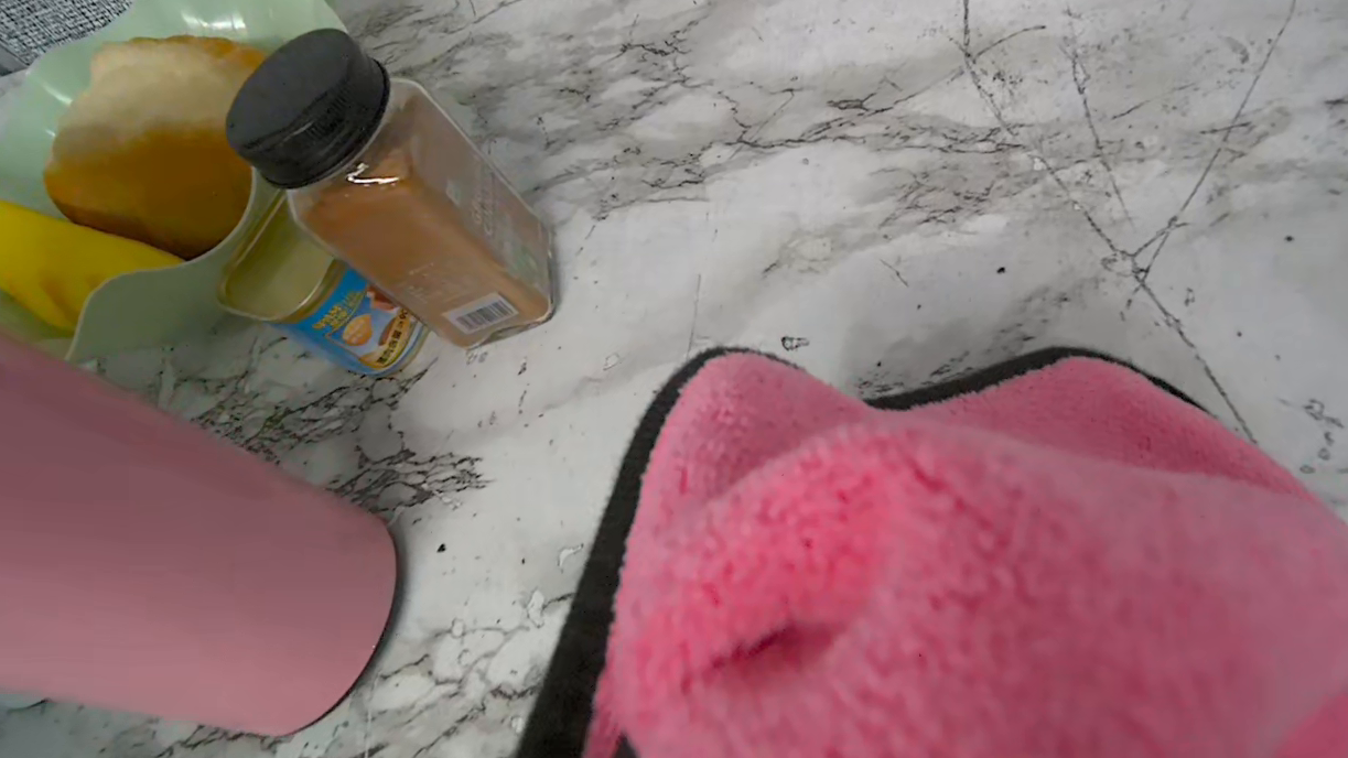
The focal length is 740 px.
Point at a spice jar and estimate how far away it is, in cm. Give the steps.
Pixel: (400, 197)
Edge pixels: (334, 252), (466, 136)
Apparent span = sqrt((466 - 334)^2 + (252 - 136)^2) = 176 px
Actual span: about 5.1 cm
Depth = focal length * actual span / apparent span = 740 * 5.1 / 176 = 21.4 cm
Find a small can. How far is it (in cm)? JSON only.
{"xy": [290, 284], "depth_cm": 25.2}
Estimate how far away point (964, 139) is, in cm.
25.1
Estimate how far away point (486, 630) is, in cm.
22.6
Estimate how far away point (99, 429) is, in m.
0.166
